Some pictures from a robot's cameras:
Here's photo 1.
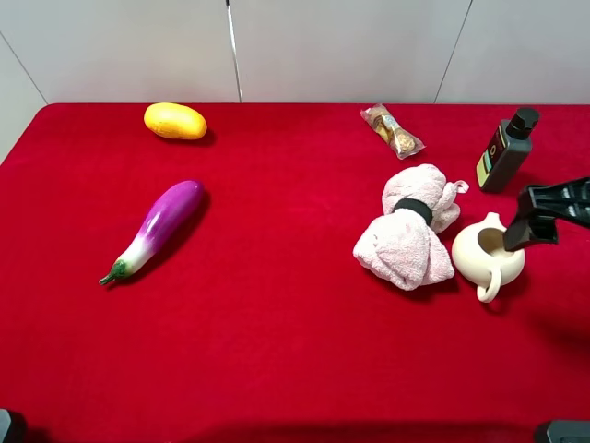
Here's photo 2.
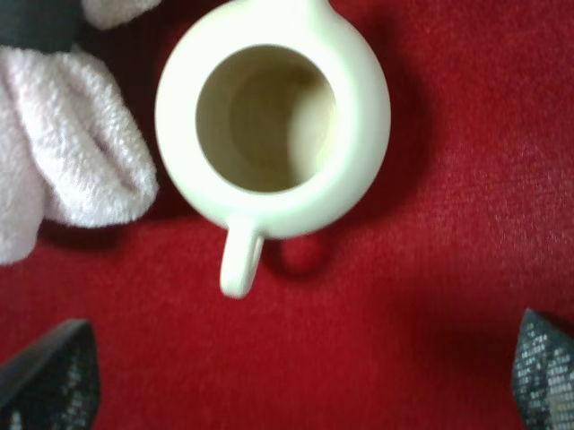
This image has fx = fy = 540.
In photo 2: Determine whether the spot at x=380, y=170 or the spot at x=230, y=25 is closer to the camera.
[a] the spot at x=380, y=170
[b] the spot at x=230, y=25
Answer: b
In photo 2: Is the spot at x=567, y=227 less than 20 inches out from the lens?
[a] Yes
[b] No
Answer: a
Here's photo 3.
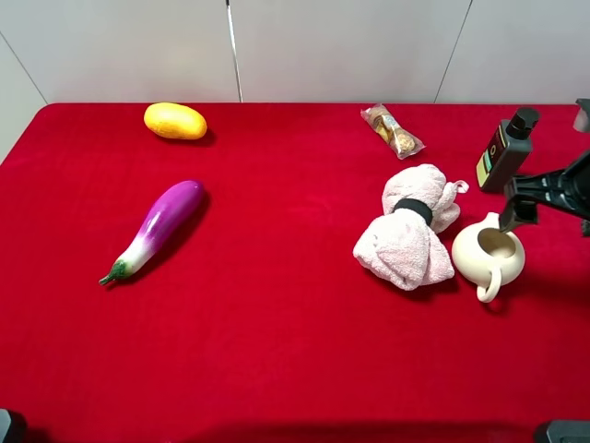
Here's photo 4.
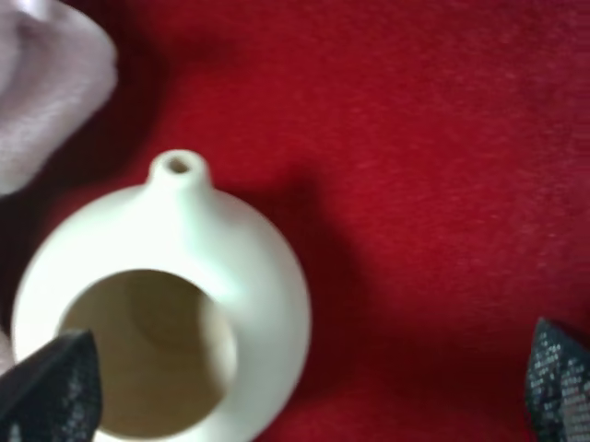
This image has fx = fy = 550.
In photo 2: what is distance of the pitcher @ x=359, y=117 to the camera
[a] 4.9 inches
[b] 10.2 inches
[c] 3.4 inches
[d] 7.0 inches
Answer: d
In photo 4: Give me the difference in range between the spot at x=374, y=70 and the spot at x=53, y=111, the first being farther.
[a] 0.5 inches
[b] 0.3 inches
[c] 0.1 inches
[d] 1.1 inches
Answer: d
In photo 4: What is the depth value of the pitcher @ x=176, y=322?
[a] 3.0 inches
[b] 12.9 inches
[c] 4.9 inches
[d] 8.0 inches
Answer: d
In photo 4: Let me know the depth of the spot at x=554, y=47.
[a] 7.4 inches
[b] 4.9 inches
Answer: a
